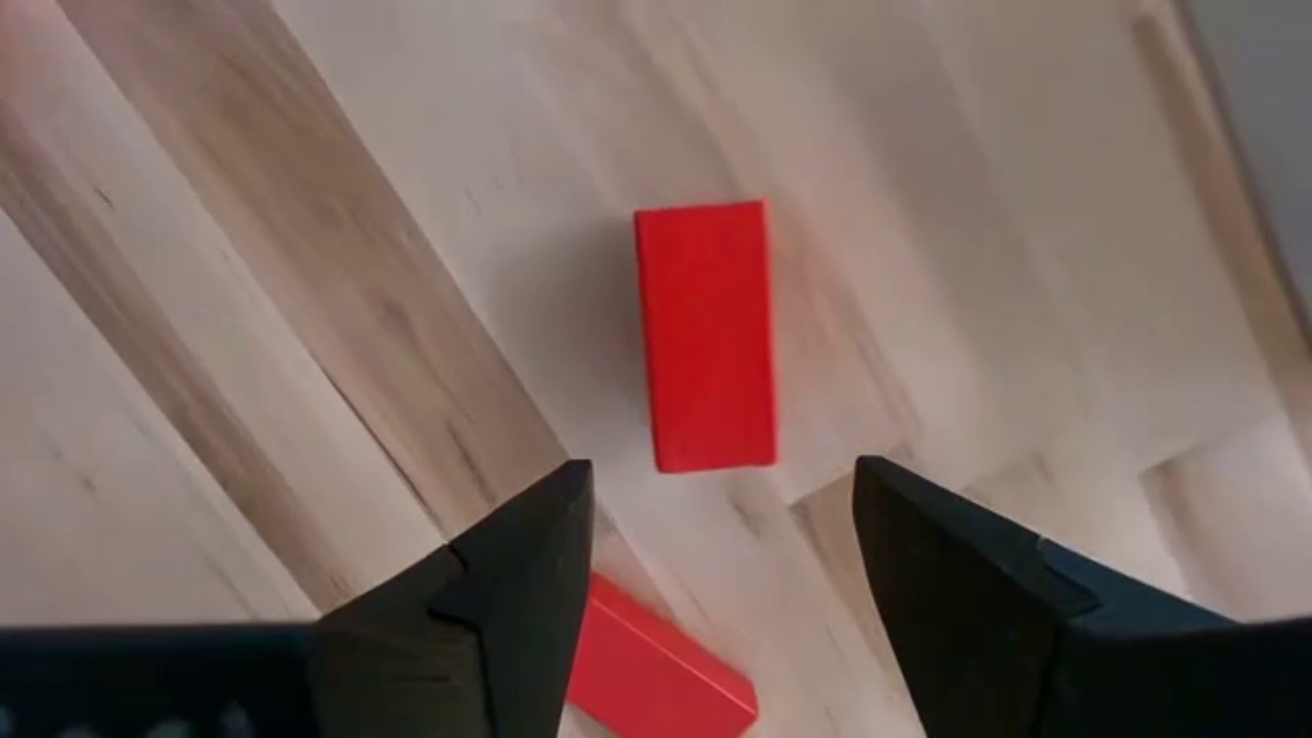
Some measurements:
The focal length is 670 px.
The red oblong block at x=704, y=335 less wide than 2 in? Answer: Yes
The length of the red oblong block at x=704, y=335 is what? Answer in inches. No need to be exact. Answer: Roughly 2 in at its longest.
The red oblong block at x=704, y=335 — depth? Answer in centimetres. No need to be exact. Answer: 15 cm.
